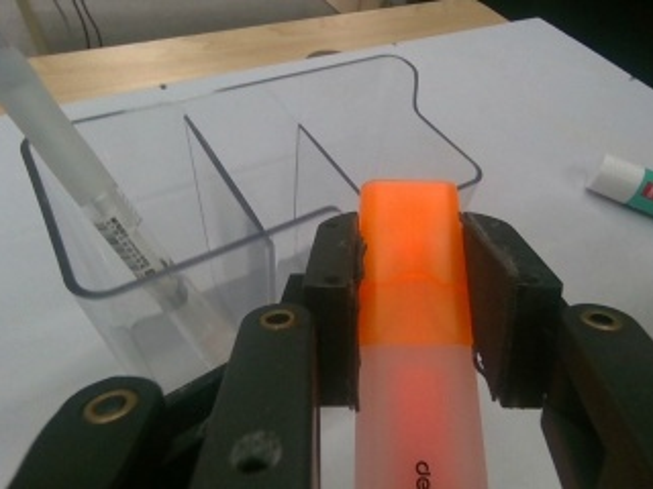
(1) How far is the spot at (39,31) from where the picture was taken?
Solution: 131.5 cm.
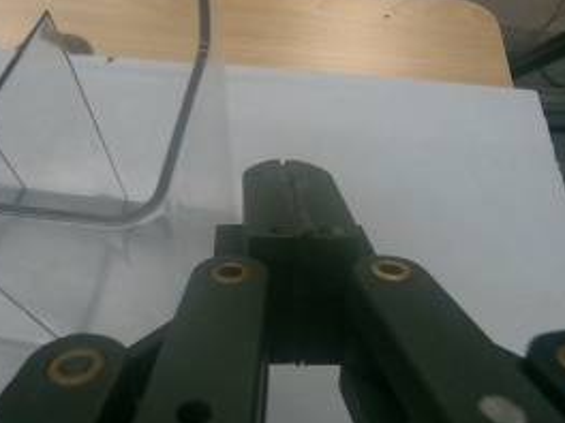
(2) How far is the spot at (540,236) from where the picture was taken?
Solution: 17.3 cm.
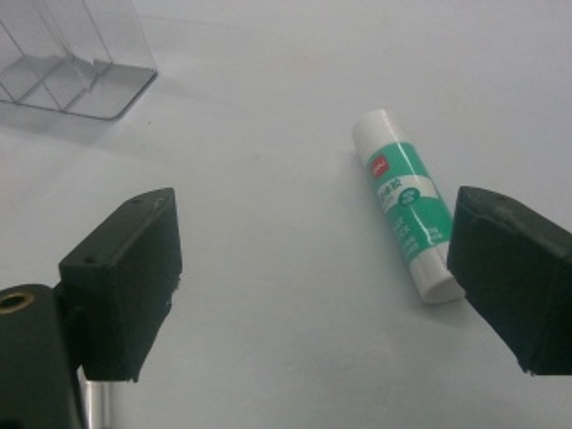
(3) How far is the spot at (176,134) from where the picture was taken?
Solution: 24.0 cm.
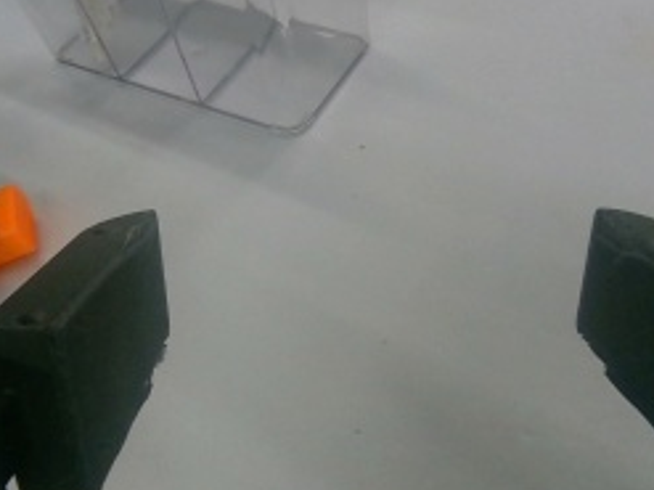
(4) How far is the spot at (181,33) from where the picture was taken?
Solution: 18.8 cm.
